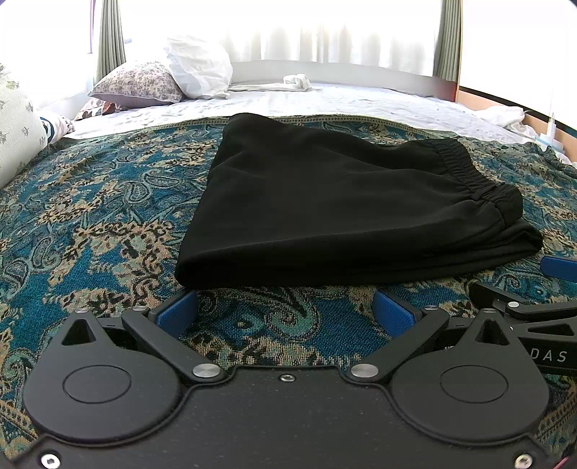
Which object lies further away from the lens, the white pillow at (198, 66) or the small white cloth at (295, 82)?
I'd go with the small white cloth.
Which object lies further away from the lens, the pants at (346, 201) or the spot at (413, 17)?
I'd go with the spot at (413, 17).
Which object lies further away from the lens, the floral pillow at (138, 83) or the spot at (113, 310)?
I'd go with the floral pillow at (138, 83).
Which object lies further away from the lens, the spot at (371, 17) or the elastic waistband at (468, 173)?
I'd go with the spot at (371, 17).
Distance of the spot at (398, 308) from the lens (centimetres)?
Close to 11.1 centimetres.
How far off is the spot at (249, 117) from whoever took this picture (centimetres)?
Somewhere near 30.2 centimetres.
